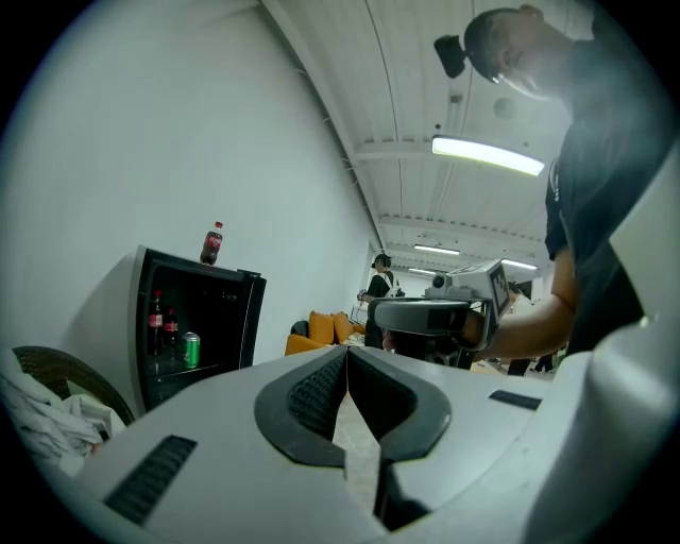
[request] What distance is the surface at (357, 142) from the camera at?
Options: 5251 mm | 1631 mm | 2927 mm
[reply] 1631 mm
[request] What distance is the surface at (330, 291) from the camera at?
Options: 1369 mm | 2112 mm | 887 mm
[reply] 2112 mm
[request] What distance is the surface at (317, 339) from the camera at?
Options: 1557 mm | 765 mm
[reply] 1557 mm
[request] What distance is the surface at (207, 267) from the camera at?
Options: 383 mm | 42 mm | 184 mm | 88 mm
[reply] 383 mm
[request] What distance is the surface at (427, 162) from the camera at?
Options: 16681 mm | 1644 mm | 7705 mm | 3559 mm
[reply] 1644 mm
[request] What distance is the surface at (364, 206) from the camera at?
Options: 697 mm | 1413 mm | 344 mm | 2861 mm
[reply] 2861 mm
